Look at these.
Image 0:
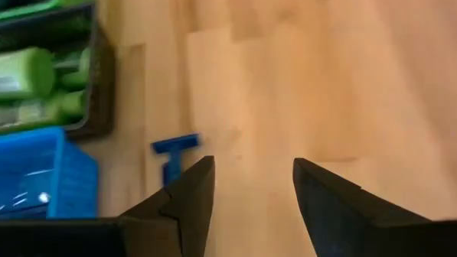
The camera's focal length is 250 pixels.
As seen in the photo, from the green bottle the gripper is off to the right.
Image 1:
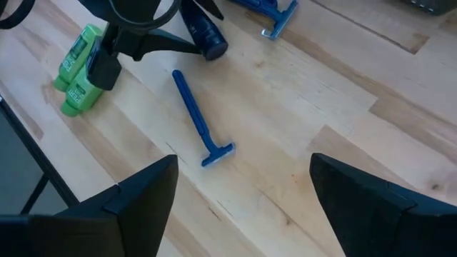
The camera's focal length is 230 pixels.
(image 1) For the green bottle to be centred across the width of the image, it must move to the right.
